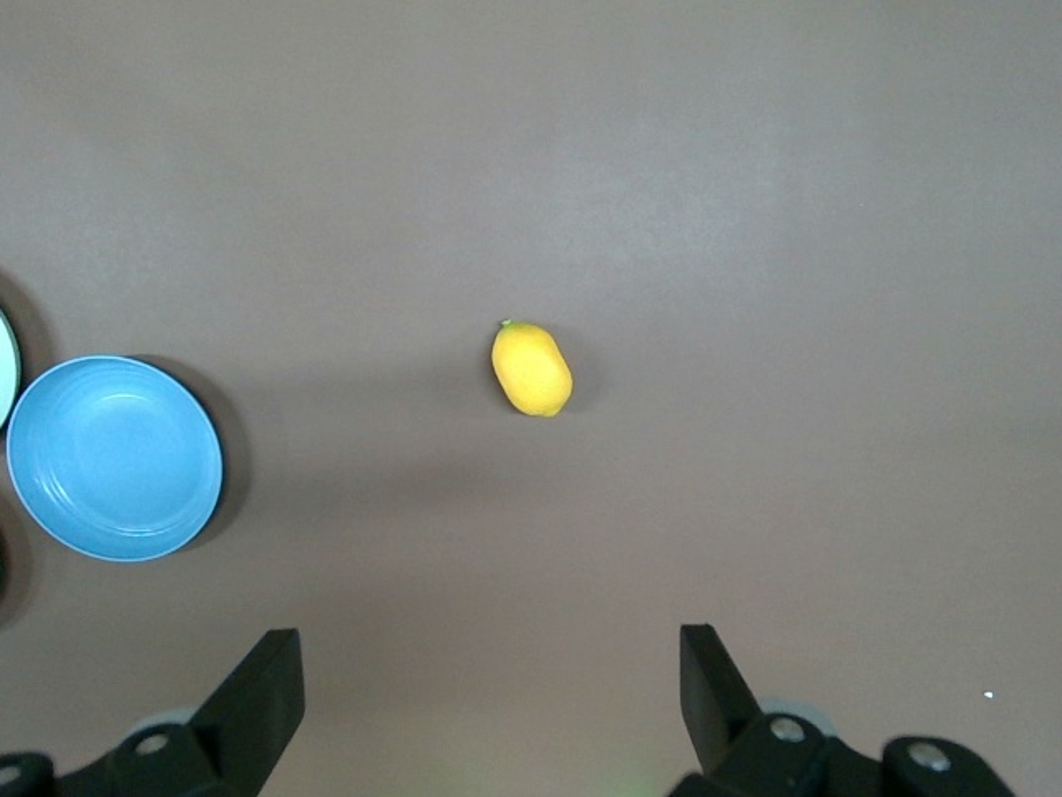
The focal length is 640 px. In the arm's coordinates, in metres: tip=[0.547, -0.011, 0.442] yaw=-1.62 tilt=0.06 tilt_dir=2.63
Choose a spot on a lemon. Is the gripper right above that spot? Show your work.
Lemon: pixel (533, 372)
Going straight down, the gripper lands at: (529, 393)
Offset right in the picture ≈ 0.004 m
Offset up in the picture ≈ 0.018 m
Picture right, in the arm's axes = (cos(yaw), sin(yaw)) = (cos(-1.62), sin(-1.62)) = (-0.049, -0.999)
Picture up, in the arm's axes = (-sin(yaw), cos(yaw)) = (0.999, -0.049)
Move = offset right × picture right + offset up × picture up = 0.004 × (-0.049, -0.999) + 0.018 × (0.999, -0.049) = (0.018, -0.005) m
Target = tip + move = (0.547, -0.011) + (0.018, -0.005) = (0.565, -0.016) m
Distance to move = √(0.018² + (-0.005)²) = 0.019 m
Lined up (within 0.02 m)? 0.019 < 0.02, so yes
